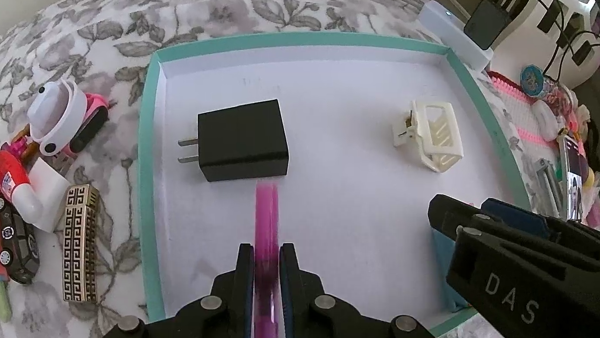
farther from viewpoint the black charger seen at (241, 143) vs the floral bedspread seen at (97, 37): The floral bedspread
range the black charger seen at (241, 143) to the floral bedspread seen at (97, 37): 240 mm
the black charger seen at (241, 143)_width: 50 mm
